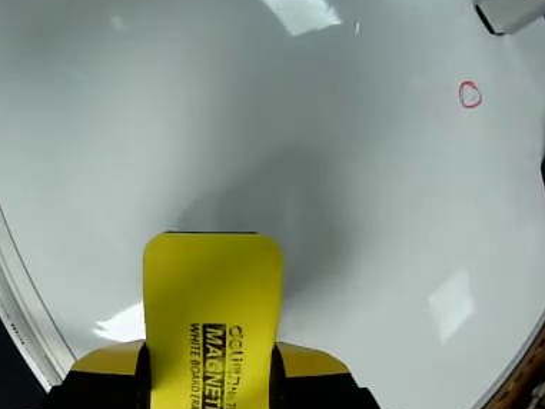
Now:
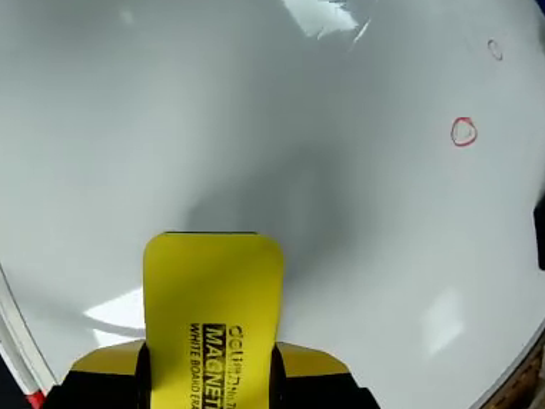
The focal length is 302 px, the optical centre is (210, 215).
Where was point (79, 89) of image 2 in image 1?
[96, 74]
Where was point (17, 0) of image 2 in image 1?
[22, 0]
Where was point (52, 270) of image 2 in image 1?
[78, 255]
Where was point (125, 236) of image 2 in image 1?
[155, 210]
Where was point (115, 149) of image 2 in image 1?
[138, 126]
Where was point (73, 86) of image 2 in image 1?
[90, 72]
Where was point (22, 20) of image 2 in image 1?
[29, 18]
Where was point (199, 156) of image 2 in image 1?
[223, 126]
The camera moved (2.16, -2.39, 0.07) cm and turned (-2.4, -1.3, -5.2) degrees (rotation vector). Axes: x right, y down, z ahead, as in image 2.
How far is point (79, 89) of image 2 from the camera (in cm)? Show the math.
Match in image 1: (96, 74)
Lens distortion: too large to triangulate
Estimated depth ≈ 16.2 cm
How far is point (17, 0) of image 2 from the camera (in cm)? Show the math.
Match in image 1: (22, 0)
Lens distortion: too large to triangulate
Estimated depth ≈ 16.2 cm
